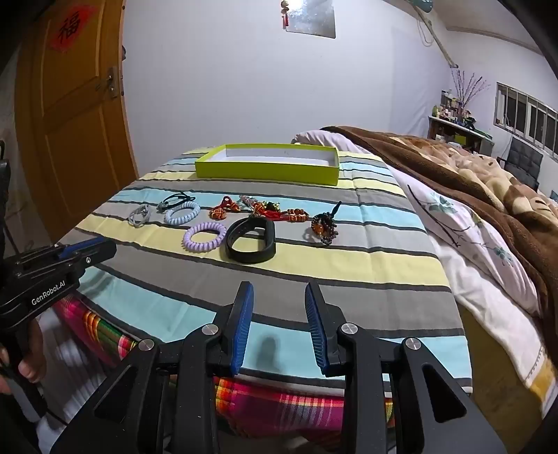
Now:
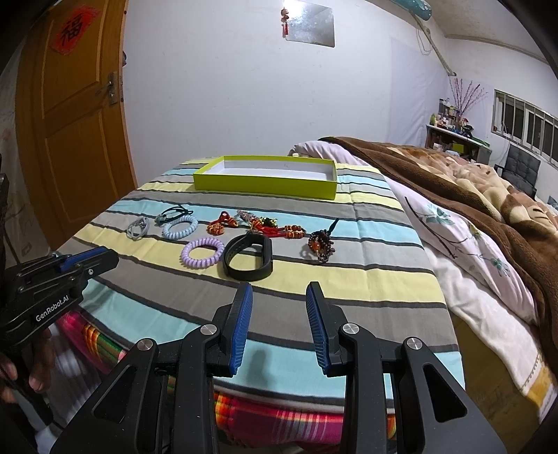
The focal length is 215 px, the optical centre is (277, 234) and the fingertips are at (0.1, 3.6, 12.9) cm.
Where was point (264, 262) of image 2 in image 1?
[267, 245]
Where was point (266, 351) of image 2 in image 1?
[269, 334]
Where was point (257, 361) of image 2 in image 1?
[260, 345]
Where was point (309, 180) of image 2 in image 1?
[311, 166]
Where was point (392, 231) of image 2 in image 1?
[395, 216]
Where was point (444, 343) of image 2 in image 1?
[450, 327]
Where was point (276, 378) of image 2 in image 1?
[279, 360]
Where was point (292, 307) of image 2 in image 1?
[295, 288]
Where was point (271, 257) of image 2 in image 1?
[274, 239]
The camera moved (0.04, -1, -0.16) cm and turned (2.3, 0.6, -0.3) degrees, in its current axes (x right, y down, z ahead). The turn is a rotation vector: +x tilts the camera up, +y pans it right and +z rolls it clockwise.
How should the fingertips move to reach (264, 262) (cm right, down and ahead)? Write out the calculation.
In image 1: (267, 245)
Lens distortion: small
With the camera's turn undone = (267, 245) rotated by (-2.3, -0.6, 0.3) degrees = (265, 254)
Parallax in y = 254 - 262 = -8 px, too small to triangulate
Depth: about 21.5 cm
Right of the camera = (x - centre x) * depth / focal length = (264 - 277) * 21.5 / 215 = -1.3 cm
Down from the camera = (y - centre y) * depth / focal length = (262 - 234) * 21.5 / 215 = 2.8 cm
From the fingertips = (right, down, depth) - fingertips = (-1.3, 2.8, 21.5) - (0.1, 3.6, 12.9) = (-1.4, -0.8, 8.6) cm
Would closing now pinch that exact spot? no
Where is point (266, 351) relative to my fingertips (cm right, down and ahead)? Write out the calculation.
In image 1: (269, 334)
Lens distortion: too large to triangulate
Depth: about 14.8 cm
Right of the camera: about -0.9 cm
Down from the camera: about 9.0 cm
From the fingertips = (right, down, depth) - fingertips = (-0.9, 9.0, 14.8) - (0.1, 3.6, 12.9) = (-1.0, 5.4, 1.9) cm
Would closing now pinch that exact spot? no
